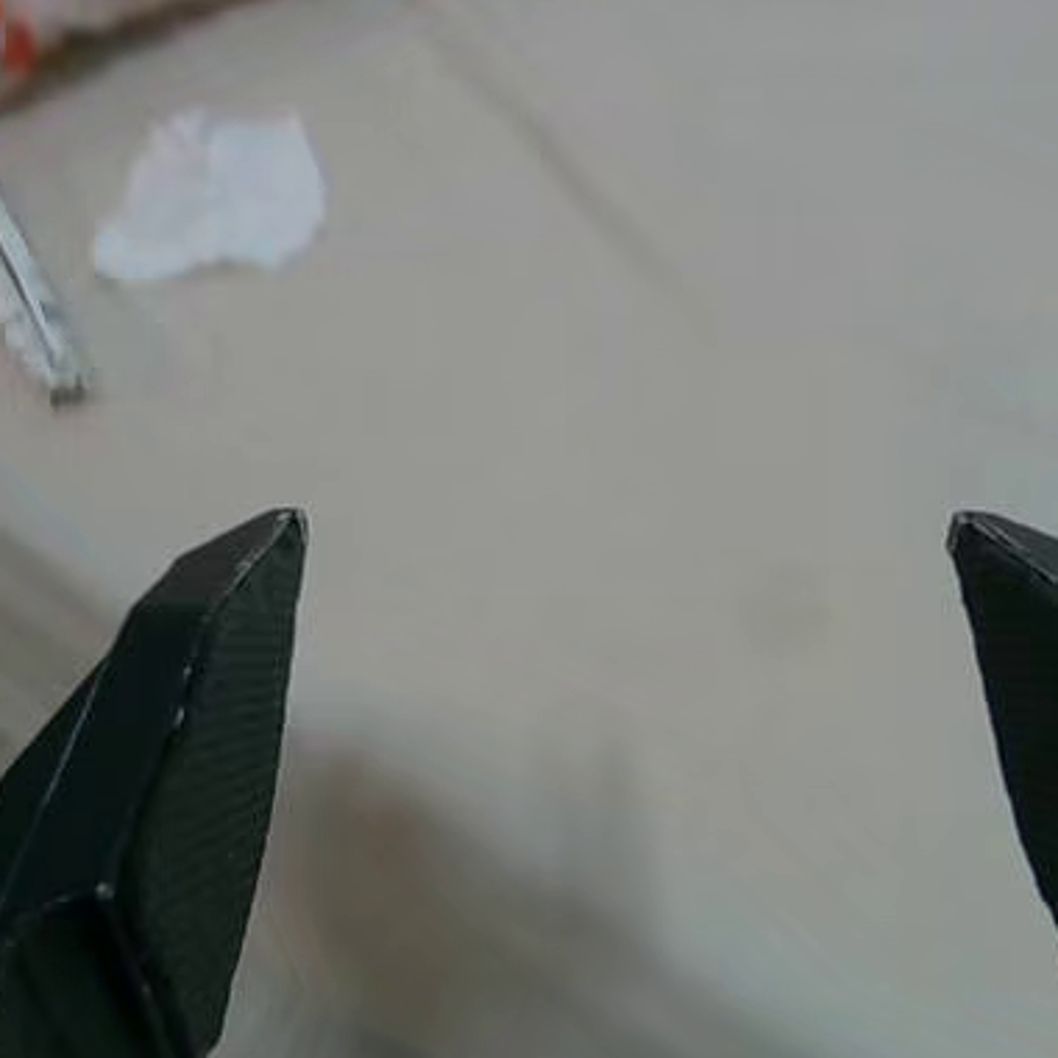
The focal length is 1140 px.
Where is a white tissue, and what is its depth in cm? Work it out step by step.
Pixel: (221, 190)
Edge pixels: (123, 201), (322, 180)
Span in pixels = sqrt((322 - 123)^2 + (201 - 180)^2) = 200 px
Real span: about 8.6 cm
Depth = focal length * real span / span in pixels = 1140 * 8.6 / 200 = 49.0 cm
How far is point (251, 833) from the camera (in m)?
0.093
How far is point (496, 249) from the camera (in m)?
0.487
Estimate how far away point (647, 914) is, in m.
0.342
